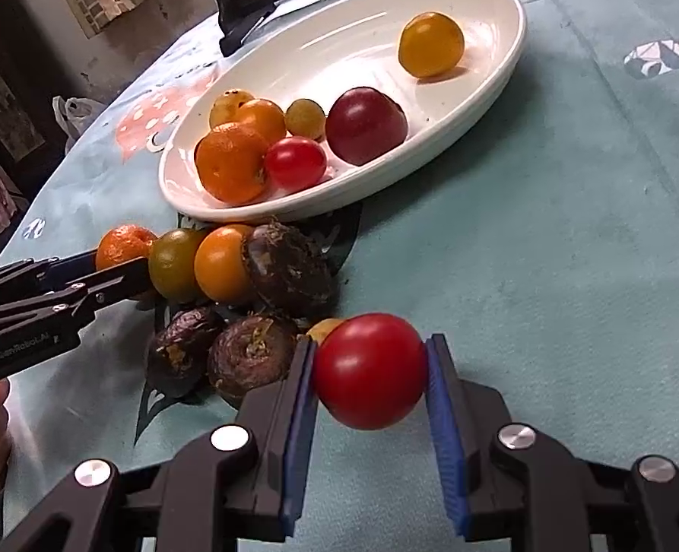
Question: Which is the more faraway one, pixel (417, 158) or pixel (544, 401)?
Answer: Pixel (417, 158).

Question: Say whether pixel (40, 30) sits closer to the lens than pixel (331, 207) does. Return a boolean.
Answer: False

Question: Give me the direct distance from pixel (326, 435) to pixel (417, 158).
Answer: Roughly 0.120 metres.

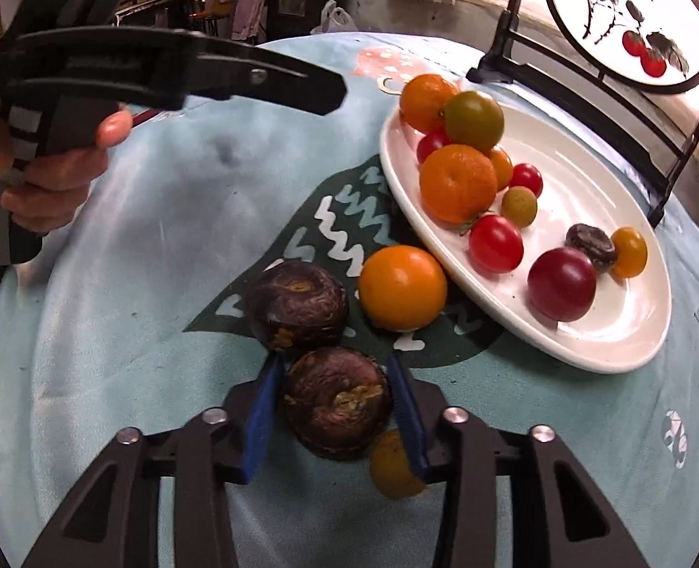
Question: Which is the more faraway one, pixel (554, 411) or pixel (533, 221)?
Answer: Pixel (533, 221).

Question: Say whether pixel (299, 290) sits closer to the lens than pixel (110, 191) does. Return a boolean.
Answer: True

Question: Give me the direct distance from pixel (554, 411) to pixel (423, 360).
Answer: Roughly 0.077 metres.

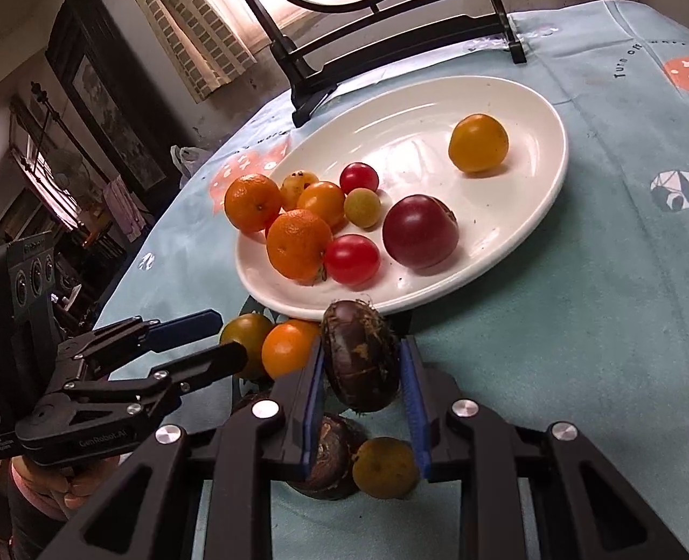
Question: Which is the more faraway one, pixel (545, 149) or pixel (139, 431)?
Answer: Pixel (545, 149).

Question: Say whether pixel (102, 193) sits closer to the lens than pixel (339, 455) does. Return a boolean.
Answer: False

Question: Give me the direct distance from pixel (432, 10) to pixel (102, 193).
Answer: Roughly 2.175 metres.

